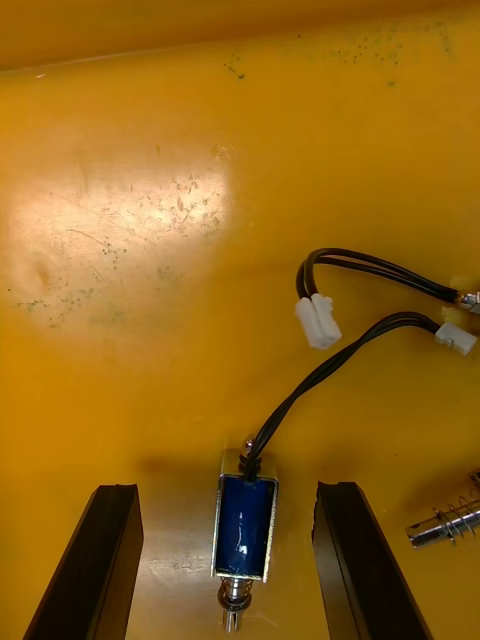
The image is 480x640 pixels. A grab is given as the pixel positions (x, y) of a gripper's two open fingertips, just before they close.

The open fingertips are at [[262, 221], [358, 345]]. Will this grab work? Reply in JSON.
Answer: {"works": true}

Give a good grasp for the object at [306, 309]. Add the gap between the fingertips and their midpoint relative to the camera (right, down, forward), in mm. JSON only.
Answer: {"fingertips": [[283, 210], [371, 330]], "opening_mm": 36, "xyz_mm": [23, -9, 94]}

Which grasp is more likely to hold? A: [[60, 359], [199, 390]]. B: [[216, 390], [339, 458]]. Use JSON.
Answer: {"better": "B", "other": "misses"}

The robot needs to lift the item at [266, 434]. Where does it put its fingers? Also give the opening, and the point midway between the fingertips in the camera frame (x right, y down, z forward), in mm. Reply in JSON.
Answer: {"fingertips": [[197, 421], [321, 482]], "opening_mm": 39, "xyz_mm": [8, 40, 110]}

